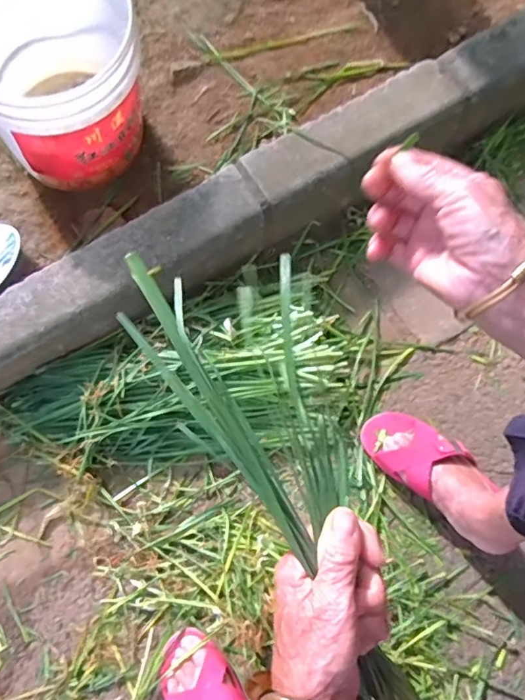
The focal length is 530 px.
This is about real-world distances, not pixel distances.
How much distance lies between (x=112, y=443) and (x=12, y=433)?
0.15 m

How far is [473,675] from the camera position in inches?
25.56

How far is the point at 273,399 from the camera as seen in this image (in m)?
0.71

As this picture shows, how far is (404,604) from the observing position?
2.197 ft

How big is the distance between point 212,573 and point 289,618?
0.45m

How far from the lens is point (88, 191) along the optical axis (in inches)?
32.64

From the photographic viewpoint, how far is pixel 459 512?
0.66 metres

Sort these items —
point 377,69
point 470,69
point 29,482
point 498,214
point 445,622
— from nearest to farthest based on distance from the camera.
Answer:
point 498,214 < point 445,622 < point 29,482 < point 470,69 < point 377,69

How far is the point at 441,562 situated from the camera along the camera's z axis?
2.292 feet

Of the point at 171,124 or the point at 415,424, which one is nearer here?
the point at 415,424

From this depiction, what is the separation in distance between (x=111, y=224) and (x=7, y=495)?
42.8cm

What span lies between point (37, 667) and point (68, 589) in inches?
4.04

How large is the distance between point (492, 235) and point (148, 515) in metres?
0.58

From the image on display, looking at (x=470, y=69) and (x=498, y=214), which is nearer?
(x=498, y=214)

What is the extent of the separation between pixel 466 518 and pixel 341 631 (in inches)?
17.68

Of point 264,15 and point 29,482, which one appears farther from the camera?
point 264,15

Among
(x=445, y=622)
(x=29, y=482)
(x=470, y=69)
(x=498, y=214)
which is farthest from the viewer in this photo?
(x=470, y=69)

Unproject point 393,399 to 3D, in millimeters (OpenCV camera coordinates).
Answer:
(192, 76, 781)

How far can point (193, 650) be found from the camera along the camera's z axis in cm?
63.8

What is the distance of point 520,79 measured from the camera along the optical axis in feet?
2.82

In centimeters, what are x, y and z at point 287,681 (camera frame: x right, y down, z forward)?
(1.3, 16.6, 25.0)

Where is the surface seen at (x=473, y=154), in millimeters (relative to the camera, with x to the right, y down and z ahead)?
(340, -311, 908)

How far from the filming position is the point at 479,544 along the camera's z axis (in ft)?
2.18
